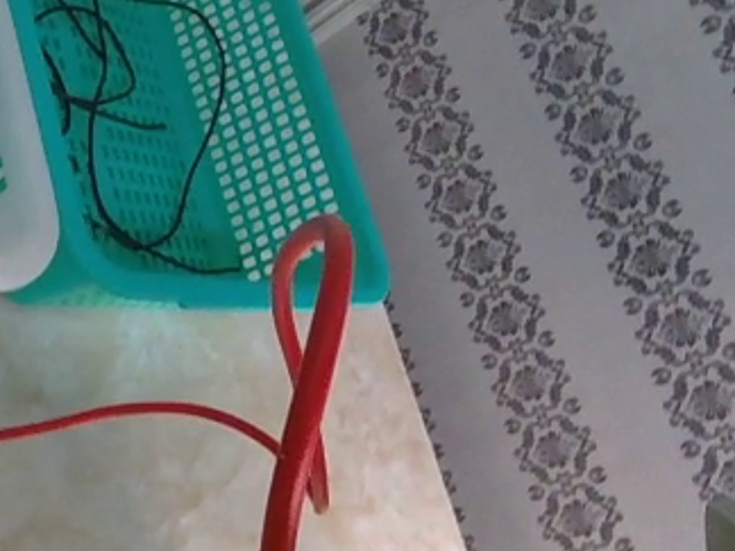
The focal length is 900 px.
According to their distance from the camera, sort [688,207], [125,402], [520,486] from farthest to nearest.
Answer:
[520,486], [688,207], [125,402]

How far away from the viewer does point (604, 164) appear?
76.3 cm

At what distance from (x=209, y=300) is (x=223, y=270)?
0.177m

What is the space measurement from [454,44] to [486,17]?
0.036 m

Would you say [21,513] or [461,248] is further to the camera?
[461,248]

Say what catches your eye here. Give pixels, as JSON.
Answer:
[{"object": "red cable", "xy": [293, 416]}]

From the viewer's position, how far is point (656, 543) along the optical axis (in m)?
0.726

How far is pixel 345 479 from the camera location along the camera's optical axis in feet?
2.096

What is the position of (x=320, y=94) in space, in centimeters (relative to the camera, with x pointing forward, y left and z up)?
(61.3, 3.3, 12.2)

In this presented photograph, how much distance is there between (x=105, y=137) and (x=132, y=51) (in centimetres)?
9.1

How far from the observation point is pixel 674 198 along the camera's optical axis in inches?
28.80

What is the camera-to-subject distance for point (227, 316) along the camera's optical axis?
0.604m

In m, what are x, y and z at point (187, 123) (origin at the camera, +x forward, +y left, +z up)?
(0.640, 0.131, 0.109)

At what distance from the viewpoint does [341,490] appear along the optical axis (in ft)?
2.062

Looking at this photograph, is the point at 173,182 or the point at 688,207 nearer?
the point at 173,182

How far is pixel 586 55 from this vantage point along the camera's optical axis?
773 mm

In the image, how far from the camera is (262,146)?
623 millimetres

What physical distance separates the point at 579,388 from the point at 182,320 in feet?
1.185
